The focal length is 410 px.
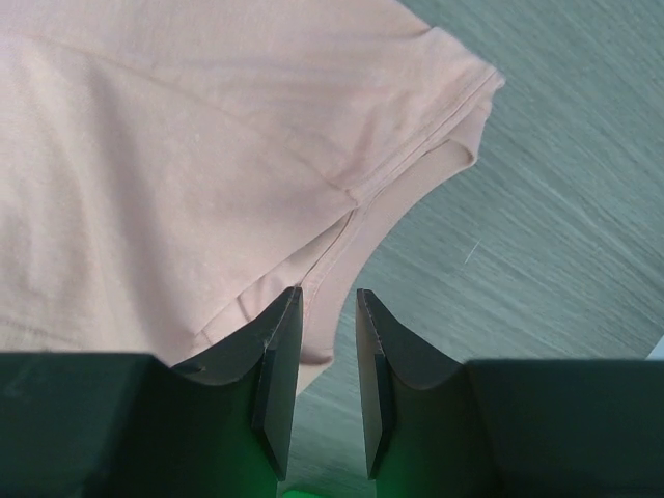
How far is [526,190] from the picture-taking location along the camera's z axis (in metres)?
0.237

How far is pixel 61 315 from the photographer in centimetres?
19.5

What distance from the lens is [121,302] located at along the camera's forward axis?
20.0 centimetres

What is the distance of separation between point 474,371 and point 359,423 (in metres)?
0.238

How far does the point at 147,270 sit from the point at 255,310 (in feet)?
0.187

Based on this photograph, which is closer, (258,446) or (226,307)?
(258,446)

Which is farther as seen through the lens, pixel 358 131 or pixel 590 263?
pixel 590 263

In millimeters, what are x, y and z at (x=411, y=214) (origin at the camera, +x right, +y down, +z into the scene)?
(43, -19, 224)

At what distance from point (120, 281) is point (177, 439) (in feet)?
0.582

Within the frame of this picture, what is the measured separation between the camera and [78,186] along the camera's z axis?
0.182 meters

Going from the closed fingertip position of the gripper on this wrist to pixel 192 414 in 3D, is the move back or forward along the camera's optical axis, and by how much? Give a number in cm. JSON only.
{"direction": "back", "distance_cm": 10.3}

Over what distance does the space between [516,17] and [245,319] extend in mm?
212

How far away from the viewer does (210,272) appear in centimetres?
20.5

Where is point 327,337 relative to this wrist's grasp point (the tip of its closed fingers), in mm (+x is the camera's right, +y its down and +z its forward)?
(-1, 32, 77)

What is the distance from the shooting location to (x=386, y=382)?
2.66 inches

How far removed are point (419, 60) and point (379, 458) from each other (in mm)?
188

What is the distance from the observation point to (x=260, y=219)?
8.05 inches

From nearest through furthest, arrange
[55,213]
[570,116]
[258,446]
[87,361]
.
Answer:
[87,361] < [258,446] < [55,213] < [570,116]

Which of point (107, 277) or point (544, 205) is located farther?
point (544, 205)

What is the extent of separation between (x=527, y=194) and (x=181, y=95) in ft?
0.640

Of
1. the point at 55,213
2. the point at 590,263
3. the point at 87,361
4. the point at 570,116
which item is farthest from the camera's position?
the point at 590,263

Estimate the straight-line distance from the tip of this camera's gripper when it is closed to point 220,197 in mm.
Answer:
83

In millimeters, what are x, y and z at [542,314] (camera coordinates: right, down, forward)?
(136, 43, 263)

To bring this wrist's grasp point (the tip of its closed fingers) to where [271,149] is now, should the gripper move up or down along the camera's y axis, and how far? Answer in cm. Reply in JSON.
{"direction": "up", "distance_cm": 6.6}

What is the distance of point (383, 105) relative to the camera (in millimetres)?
205

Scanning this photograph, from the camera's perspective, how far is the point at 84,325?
7.80 inches

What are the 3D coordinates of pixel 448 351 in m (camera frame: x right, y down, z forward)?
(0.072, 0.064, 0.253)
